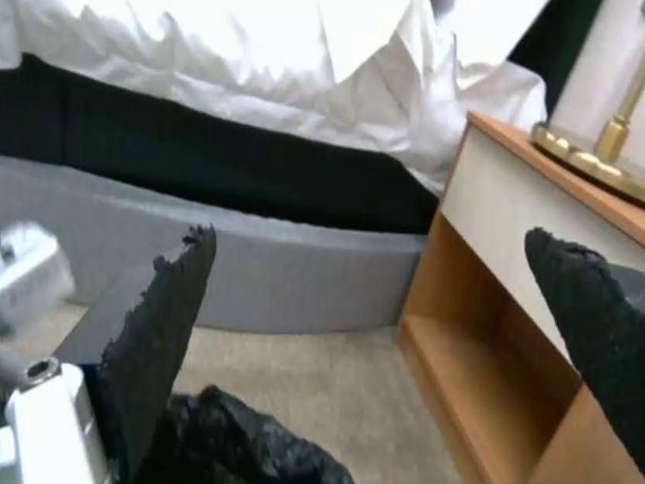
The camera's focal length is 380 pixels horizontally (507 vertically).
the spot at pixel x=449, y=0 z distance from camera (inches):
30.0
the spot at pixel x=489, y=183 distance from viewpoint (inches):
25.2
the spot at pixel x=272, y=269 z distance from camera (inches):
28.1
